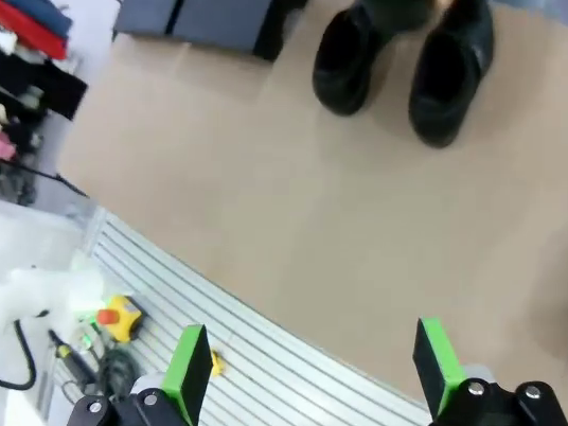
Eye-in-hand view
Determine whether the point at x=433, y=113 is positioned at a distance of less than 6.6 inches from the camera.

No

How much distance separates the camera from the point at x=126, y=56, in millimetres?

I'd say 821 millimetres.

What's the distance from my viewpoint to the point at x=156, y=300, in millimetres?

Roughly 814 millimetres from the viewpoint.

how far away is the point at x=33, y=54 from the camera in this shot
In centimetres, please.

About 138.2 centimetres from the camera.

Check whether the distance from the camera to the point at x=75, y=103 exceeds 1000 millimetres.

Yes

